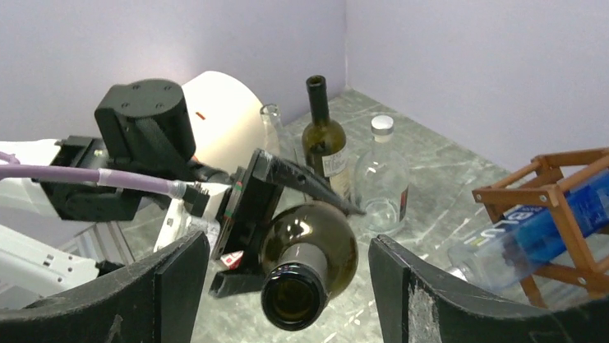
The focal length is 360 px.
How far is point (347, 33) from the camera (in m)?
0.935
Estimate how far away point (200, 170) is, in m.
0.333
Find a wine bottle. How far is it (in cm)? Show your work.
Location: (324, 139)
Edges: (301, 140), (345, 136)
Size in pixels = √((345 - 301)² + (140 - 136)²) = 44 px
True size ≈ 7.2 cm
Depth = focal length · true size / size in pixels = 360 · 7.2 / 44 = 58.9 cm
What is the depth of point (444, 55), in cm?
72.6
